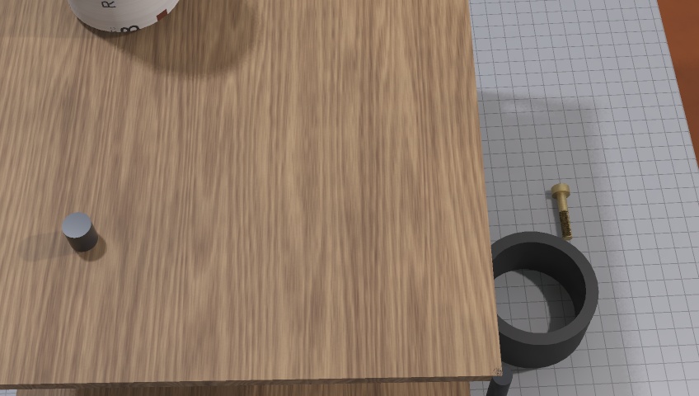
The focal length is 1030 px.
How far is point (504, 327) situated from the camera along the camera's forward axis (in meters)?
0.765

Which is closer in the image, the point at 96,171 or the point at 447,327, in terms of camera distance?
the point at 447,327

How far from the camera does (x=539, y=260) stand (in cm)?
82.4

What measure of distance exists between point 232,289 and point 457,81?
0.565ft

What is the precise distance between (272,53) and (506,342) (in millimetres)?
312

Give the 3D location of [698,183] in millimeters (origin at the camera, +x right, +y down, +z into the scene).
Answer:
(298, -12, 879)

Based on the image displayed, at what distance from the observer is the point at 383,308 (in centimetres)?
50.2

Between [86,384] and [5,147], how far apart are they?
14.6 cm

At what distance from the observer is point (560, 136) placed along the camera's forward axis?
0.906 meters

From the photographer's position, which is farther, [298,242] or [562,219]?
[562,219]

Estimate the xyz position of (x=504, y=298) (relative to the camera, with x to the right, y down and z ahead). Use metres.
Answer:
(0.125, 0.081, 0.829)

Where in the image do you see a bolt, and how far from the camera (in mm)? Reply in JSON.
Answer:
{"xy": [561, 196], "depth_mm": 862}

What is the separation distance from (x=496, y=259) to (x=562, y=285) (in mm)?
70

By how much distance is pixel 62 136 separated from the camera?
556mm

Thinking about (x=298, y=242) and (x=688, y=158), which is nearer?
(x=298, y=242)

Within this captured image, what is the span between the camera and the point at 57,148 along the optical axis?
0.553 meters

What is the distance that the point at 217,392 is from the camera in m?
0.635

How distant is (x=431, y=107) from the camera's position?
0.562 meters
